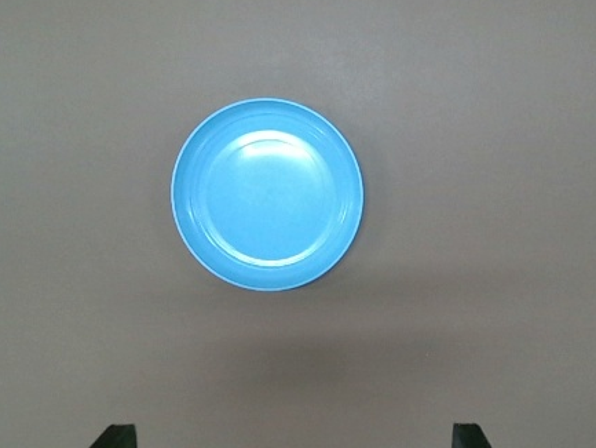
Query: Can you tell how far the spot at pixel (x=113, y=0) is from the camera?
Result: 563 mm
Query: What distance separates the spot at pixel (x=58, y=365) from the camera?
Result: 613 mm
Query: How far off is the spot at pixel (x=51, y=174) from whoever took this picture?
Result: 588 mm
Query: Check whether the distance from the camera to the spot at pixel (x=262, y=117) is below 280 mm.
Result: no
